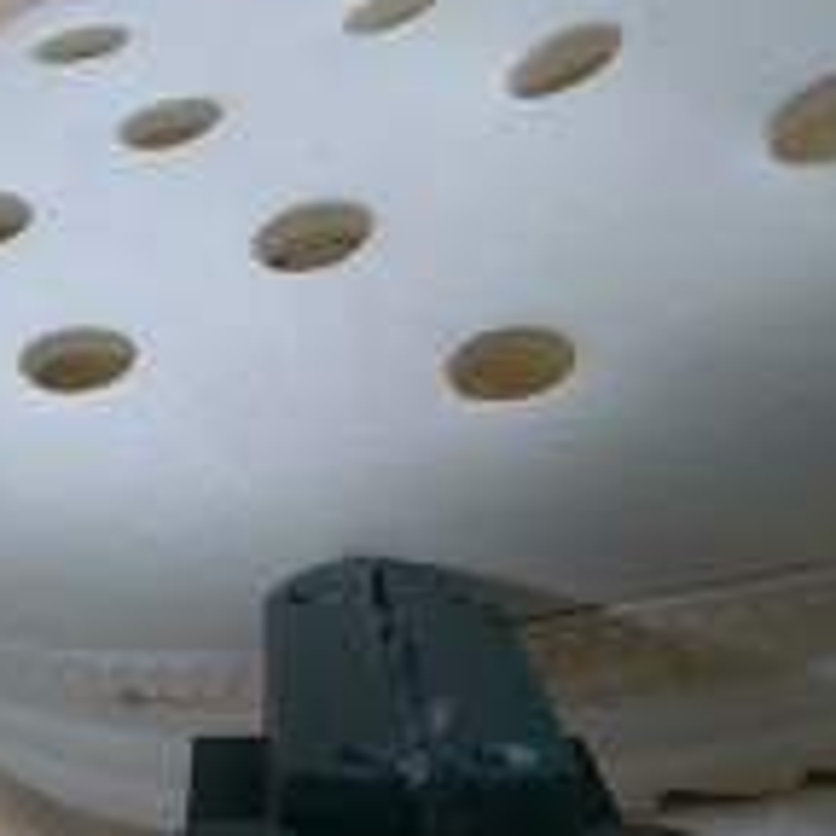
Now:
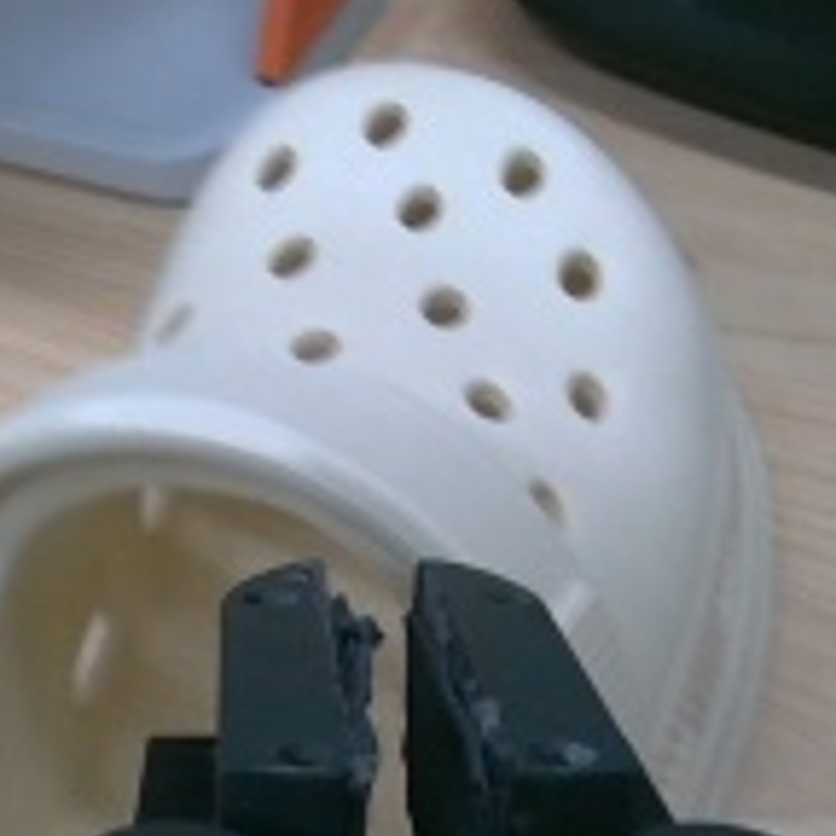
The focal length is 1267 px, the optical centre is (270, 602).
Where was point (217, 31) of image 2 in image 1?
out of view
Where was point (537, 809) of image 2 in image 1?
on the gripper
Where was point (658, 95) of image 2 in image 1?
out of view
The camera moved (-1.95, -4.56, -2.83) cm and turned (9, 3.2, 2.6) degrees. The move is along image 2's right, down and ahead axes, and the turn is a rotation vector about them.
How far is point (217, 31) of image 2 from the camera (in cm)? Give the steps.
Match in image 1: out of view, so can't triangulate
Depth by eye ≈ 31.3 cm
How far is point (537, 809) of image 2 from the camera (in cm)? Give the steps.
Match in image 1: it moves with the camera, so can't triangulate
Depth by eye ≈ 7.3 cm
